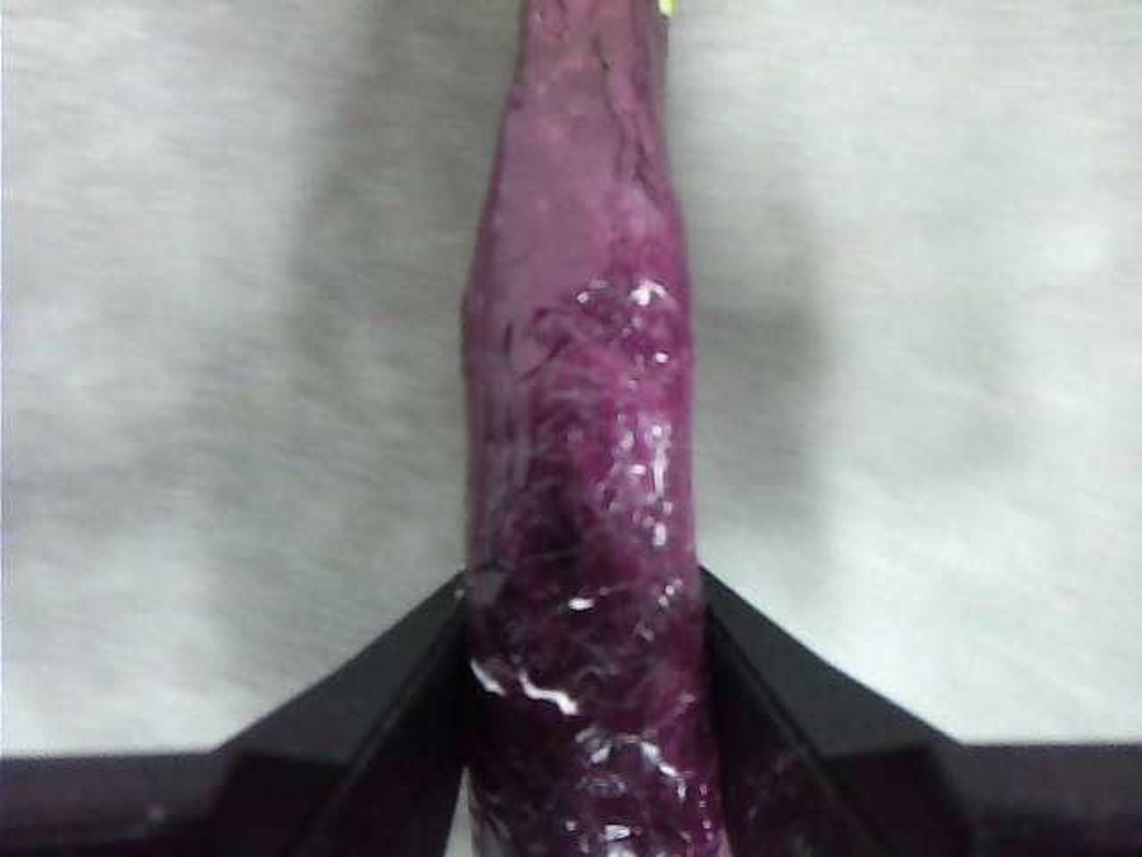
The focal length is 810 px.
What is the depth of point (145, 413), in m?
0.142
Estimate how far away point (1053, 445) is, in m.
0.158
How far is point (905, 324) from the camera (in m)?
0.154
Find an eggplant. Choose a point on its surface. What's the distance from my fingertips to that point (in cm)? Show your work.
Where the fingertips would meet: at (583, 593), depth ~ 13.3 cm
Eggplant: at (593, 748), depth ~ 9.2 cm
Forward = object depth - fingertip depth = 9.2 - 13.3 = -4.1 cm
Right of the fingertips ~ 0.1 cm
Down from the fingertips ~ 0.9 cm
Total distance = sqrt(forward**2 + right**2 + down**2) = sqrt((-4.1)**2 + 0.1**2 + 0.9**2) = 4.2 cm
